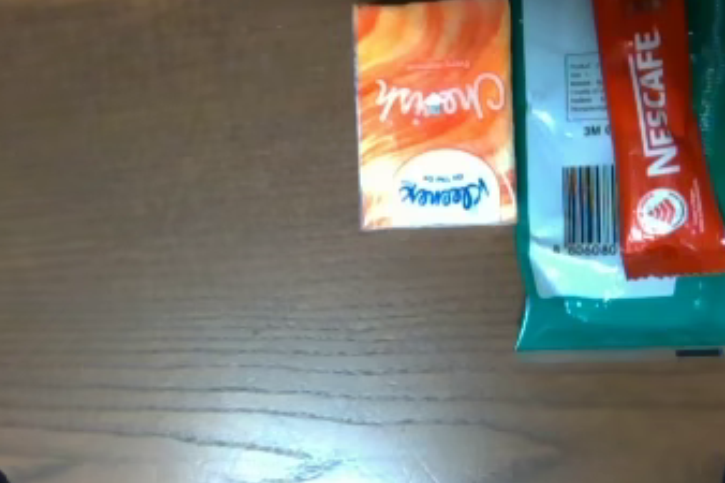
(1) I need the width of the orange box at (432, 46). Roughly is fine.
Solution: Roughly 5cm.
(2) Length of the orange box at (432, 46) (longest side)? Roughly is fine.
Solution: Roughly 7cm.
(3) How far does the camera sit from the orange box at (432, 46)? Roughly is fine.
Solution: Roughly 22cm.
(4) Give me the depth of the packet at (674, 245). Roughly is fine.
Solution: Roughly 23cm.
